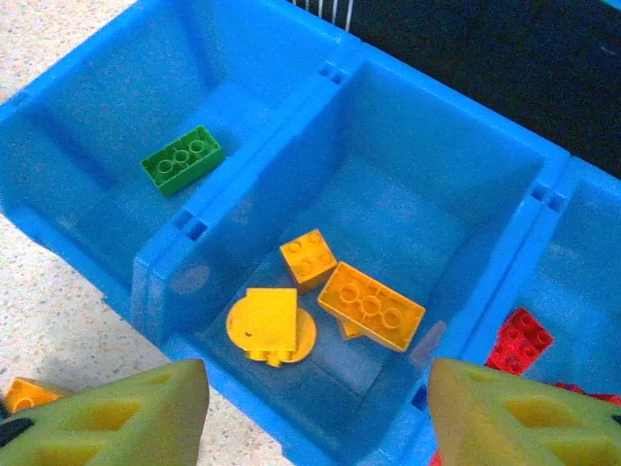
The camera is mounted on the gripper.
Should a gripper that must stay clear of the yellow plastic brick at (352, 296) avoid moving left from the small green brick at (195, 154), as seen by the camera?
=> no
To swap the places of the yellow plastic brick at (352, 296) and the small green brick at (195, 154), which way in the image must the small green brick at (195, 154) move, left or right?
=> right
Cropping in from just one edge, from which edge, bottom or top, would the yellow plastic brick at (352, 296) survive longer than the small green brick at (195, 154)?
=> top
